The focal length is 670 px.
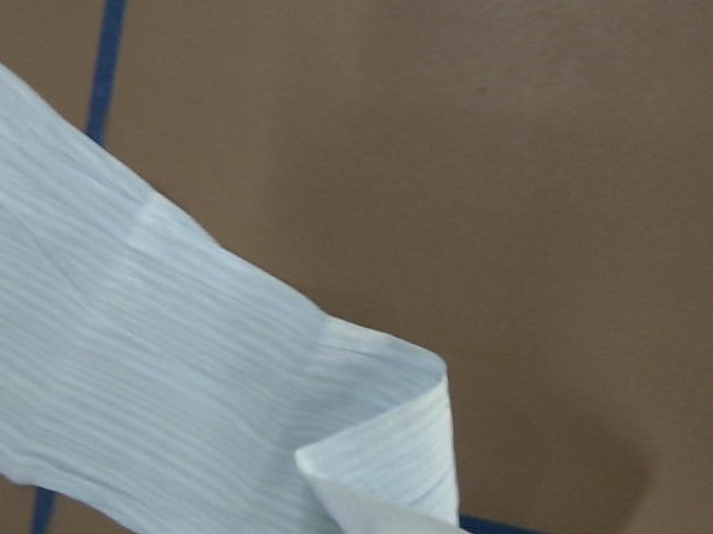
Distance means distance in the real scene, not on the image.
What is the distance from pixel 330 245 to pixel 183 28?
0.362ft

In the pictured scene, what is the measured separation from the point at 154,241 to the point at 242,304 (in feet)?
0.151

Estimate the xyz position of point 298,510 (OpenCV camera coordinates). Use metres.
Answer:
(-0.022, 0.093, 0.253)

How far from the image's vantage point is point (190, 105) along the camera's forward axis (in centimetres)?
27.4

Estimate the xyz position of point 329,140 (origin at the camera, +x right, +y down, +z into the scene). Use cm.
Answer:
(-1.1, -5.0, 26.4)

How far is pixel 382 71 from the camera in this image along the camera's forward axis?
0.261 m

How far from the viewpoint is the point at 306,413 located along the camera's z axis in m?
0.255

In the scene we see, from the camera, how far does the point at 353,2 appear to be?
263 mm

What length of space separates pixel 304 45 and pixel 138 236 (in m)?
0.103

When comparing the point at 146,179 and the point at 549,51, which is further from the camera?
the point at 146,179

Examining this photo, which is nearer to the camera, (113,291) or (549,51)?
(549,51)

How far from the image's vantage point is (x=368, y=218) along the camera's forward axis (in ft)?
0.857

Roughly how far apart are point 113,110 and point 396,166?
0.124 m

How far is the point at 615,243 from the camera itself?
247 mm

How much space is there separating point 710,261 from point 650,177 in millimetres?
36

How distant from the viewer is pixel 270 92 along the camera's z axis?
0.881 ft

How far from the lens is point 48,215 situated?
0.279 metres

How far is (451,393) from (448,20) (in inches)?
5.59

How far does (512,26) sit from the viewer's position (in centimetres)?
25.3

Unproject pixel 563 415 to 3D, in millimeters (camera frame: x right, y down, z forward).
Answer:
(76, 55, 248)

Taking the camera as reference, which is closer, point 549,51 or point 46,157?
point 549,51
